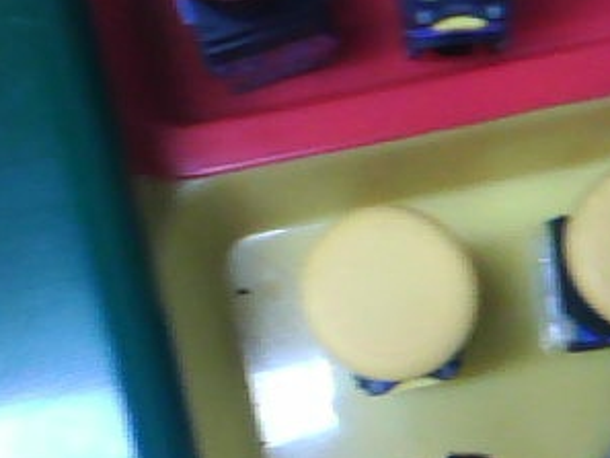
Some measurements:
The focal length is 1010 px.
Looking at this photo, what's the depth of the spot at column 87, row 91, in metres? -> About 0.240m from the camera.
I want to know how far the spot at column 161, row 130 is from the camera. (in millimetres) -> Looks like 273mm.
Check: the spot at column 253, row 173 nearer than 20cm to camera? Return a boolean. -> false
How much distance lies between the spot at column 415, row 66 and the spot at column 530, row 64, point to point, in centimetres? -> Straight line: 4.2cm.
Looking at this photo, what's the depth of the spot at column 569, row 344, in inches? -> Somewhere near 10.7in.
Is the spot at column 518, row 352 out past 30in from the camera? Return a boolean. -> false
